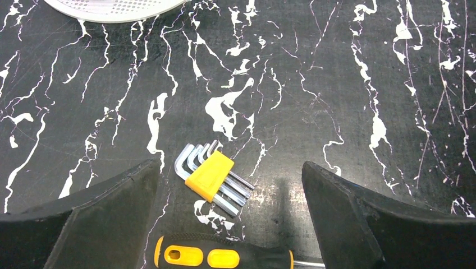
Query: How far is the black-and-yellow screwdriver at <186, 250> from the end effector fingertips in inches?
Result: 2.2 inches
